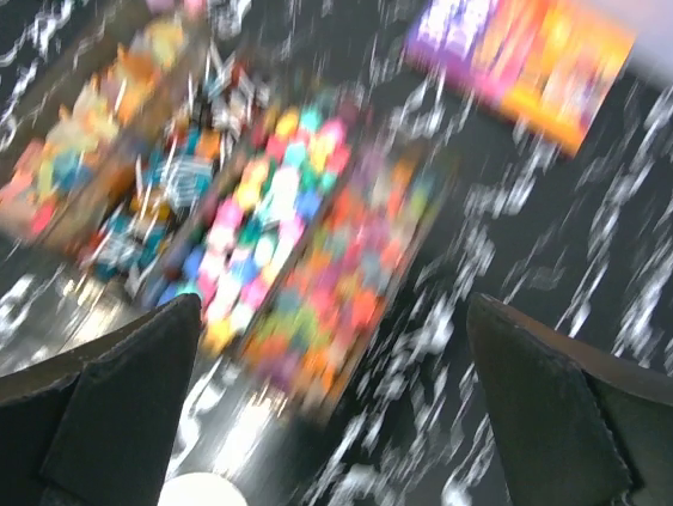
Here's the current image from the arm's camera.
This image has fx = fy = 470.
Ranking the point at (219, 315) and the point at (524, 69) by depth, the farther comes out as the point at (524, 69).
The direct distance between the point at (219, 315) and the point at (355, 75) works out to 25.7cm.
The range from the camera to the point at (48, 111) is 41.1cm.
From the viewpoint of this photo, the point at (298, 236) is 38.4cm away.
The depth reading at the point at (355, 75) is 44.7cm.
